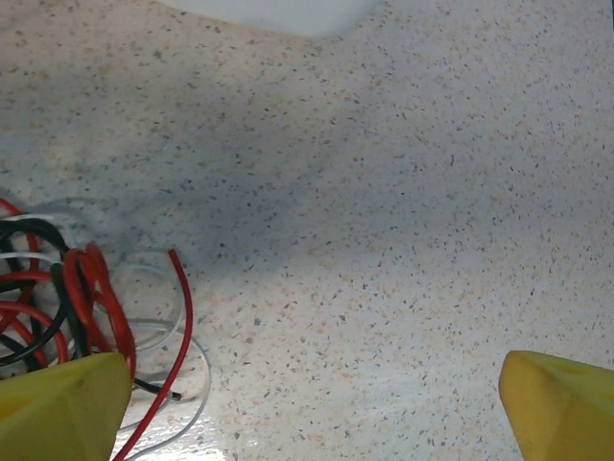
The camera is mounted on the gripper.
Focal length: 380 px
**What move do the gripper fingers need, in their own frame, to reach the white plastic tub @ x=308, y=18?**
Left 2mm / up 86mm / forward 144mm.

